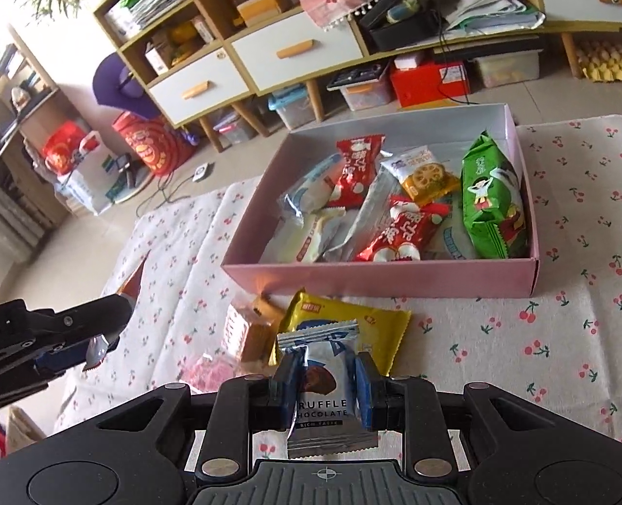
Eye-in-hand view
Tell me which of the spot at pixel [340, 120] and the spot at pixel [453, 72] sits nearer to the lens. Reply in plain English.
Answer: The spot at pixel [453, 72] is closer.
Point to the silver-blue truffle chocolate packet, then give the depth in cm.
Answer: [324, 394], 11.7 centimetres
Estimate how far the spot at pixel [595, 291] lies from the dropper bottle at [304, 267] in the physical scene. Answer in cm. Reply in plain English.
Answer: This image doesn't seem to have a dropper bottle in it.
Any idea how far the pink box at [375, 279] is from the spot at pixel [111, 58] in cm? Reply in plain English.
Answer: It comes to 143.1 centimetres.
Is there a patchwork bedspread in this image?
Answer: No
